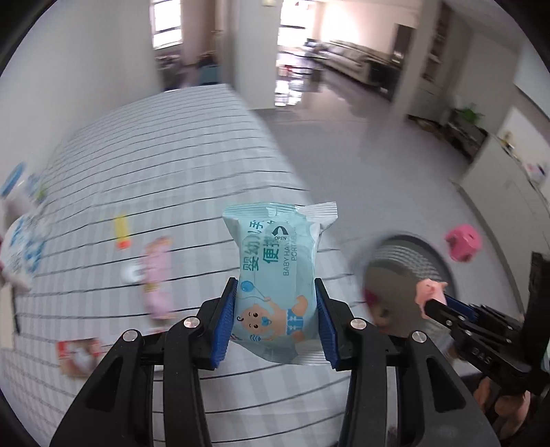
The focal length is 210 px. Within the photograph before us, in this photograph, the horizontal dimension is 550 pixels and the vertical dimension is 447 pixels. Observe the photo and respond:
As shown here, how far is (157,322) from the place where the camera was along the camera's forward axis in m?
0.232

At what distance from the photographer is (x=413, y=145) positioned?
6.986ft

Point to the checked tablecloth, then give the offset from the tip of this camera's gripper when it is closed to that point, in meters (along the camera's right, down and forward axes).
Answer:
(165, 165), offset (-0.242, -0.178, 0.276)

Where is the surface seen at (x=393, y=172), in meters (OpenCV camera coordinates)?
(1.111, -0.540, 1.699)

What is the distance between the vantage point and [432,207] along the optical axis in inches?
58.45

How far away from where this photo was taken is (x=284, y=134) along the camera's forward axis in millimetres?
1883

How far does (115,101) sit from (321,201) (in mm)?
1805

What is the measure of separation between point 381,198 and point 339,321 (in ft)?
5.352

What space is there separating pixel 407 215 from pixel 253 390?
161.7 centimetres

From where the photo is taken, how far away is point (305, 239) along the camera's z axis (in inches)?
4.35

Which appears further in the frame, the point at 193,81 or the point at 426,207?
the point at 193,81

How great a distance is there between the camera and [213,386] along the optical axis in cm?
19.4

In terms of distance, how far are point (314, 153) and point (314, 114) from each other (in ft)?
2.983

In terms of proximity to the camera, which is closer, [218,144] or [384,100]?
[218,144]

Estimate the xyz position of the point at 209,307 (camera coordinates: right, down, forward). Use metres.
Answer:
(-0.029, 0.035, 0.087)

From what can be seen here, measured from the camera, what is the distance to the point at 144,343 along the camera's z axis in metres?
0.063

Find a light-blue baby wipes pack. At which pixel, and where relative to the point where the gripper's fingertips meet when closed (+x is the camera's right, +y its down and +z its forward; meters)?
(279, 275), offset (0.003, -0.012, -0.025)

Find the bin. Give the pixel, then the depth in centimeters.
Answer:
(409,254), 40.7 centimeters

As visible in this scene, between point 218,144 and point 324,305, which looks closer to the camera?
point 324,305

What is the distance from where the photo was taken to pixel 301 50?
4426 mm
